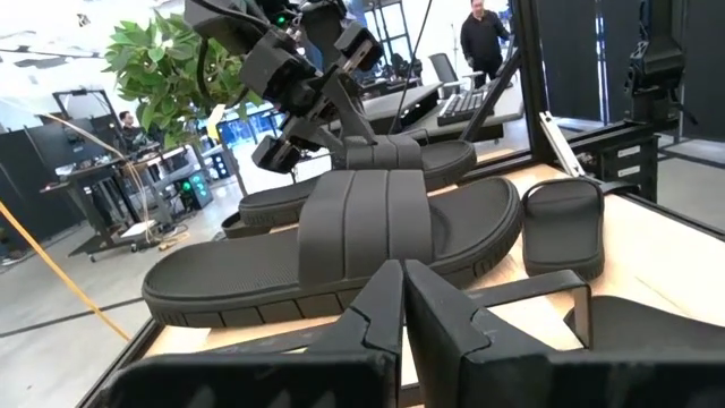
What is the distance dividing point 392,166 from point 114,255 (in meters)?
4.45

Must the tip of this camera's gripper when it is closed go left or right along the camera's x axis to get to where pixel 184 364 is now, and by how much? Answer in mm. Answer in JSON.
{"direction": "left", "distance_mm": 27}

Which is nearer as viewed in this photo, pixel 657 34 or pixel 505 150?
pixel 657 34

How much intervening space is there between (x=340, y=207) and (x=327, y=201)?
0.01m

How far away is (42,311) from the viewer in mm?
3075

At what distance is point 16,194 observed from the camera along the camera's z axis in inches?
145.83

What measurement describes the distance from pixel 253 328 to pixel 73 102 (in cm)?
494.0

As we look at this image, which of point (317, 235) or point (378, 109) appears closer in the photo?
point (317, 235)

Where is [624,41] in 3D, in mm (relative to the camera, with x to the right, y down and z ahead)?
(1872, -1204, 2621)

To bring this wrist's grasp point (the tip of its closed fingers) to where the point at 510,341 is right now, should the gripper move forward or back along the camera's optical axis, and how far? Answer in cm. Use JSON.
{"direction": "back", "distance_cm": 4.9}

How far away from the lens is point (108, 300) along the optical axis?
285.5 centimetres

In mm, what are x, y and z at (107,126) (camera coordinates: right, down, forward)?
(-2750, -870, 3866)

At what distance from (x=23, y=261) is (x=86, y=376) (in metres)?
3.81

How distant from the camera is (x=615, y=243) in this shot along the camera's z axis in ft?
1.47

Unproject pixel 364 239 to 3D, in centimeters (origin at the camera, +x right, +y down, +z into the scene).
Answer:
(-0.1, 1.7, 19.4)

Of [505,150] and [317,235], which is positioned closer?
[317,235]

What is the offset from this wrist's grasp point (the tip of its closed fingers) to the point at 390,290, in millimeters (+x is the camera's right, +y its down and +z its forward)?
(-5, -1, -27)

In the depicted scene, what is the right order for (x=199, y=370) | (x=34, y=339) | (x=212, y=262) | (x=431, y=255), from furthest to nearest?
(x=34, y=339) → (x=212, y=262) → (x=431, y=255) → (x=199, y=370)

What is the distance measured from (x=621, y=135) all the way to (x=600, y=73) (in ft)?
8.94

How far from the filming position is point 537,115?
73.5 cm

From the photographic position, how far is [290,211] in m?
0.40

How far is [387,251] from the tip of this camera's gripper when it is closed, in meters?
0.08

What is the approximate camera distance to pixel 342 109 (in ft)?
1.21

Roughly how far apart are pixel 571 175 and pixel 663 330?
17.42 inches

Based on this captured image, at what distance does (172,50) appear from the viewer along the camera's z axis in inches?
19.46

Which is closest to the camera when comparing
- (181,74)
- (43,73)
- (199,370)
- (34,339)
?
(199,370)

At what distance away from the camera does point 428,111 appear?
1.40 meters
